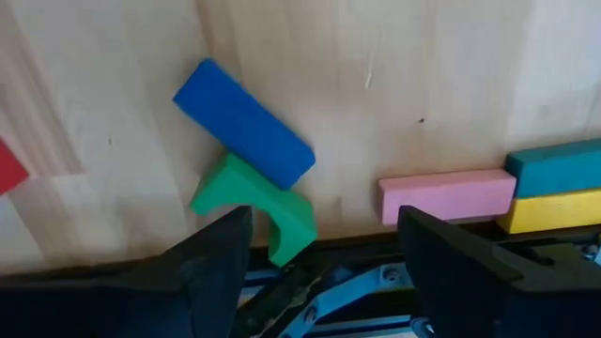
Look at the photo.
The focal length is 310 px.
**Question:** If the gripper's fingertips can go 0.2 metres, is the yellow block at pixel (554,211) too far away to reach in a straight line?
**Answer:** No

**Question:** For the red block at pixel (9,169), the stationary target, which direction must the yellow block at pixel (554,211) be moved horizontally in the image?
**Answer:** Left

